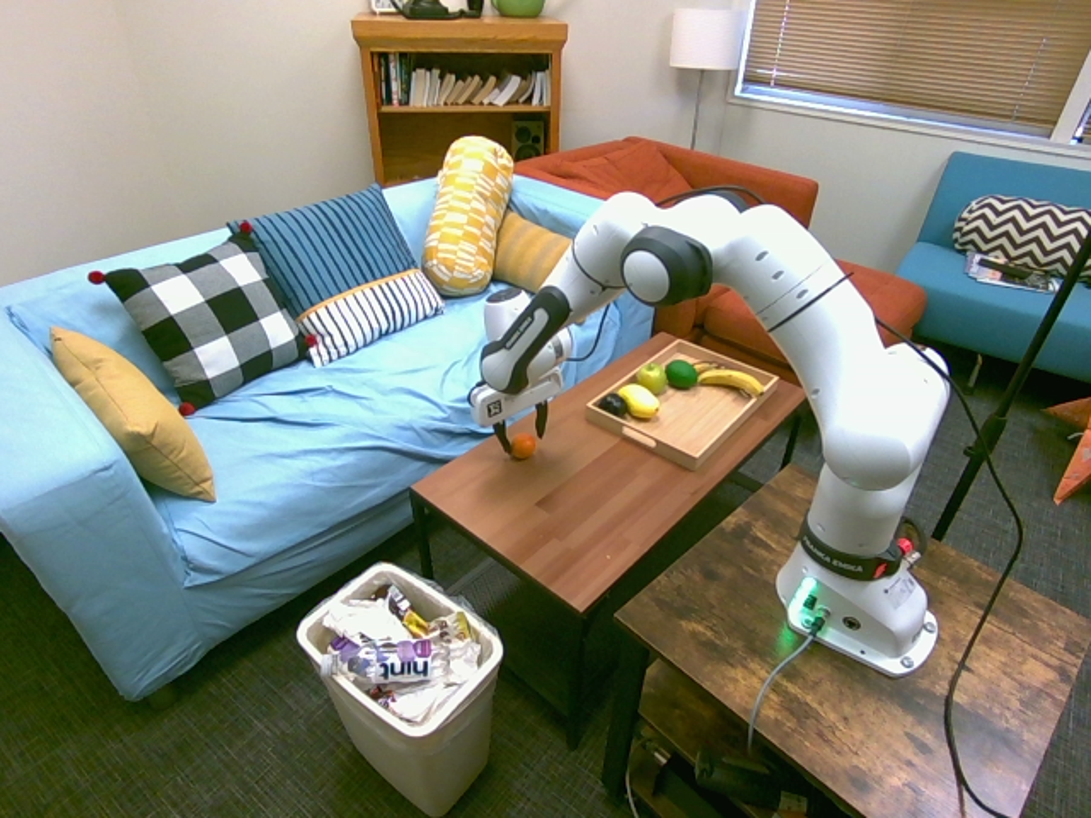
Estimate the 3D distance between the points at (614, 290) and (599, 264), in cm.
5.3
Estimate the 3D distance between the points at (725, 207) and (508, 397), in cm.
59.5
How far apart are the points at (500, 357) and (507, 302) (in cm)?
12.7
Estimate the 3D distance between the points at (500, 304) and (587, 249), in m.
0.264
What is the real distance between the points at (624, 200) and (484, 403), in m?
0.511
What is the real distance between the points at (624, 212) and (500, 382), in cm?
36.7
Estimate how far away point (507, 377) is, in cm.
113.5
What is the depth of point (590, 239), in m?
0.976
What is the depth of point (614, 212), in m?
0.935
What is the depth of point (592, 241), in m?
0.972
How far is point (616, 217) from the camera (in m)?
0.932
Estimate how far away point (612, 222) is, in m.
0.937
